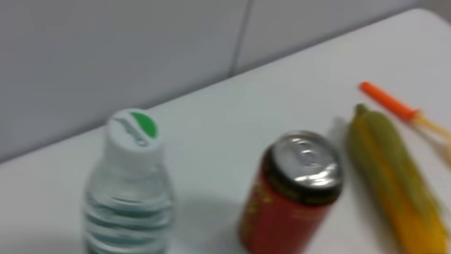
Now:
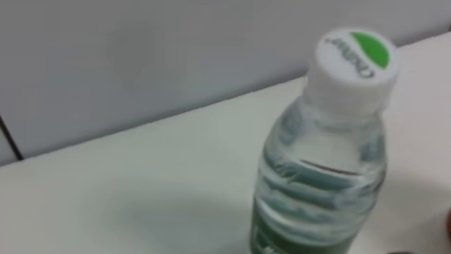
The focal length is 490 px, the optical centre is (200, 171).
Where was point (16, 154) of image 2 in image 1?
out of view
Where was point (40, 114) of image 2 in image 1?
out of view
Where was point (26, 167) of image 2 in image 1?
out of view
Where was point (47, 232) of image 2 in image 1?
out of view
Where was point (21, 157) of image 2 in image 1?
out of view
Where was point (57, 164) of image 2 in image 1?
out of view
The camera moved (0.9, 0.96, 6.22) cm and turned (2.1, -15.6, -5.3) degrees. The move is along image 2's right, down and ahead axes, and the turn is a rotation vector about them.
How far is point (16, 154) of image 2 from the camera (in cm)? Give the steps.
Match in image 1: out of view, so can't triangulate
Estimated depth ≈ 35.7 cm
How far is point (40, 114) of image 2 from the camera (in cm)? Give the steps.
Match in image 1: out of view, so can't triangulate
Estimated depth ≈ 34.3 cm
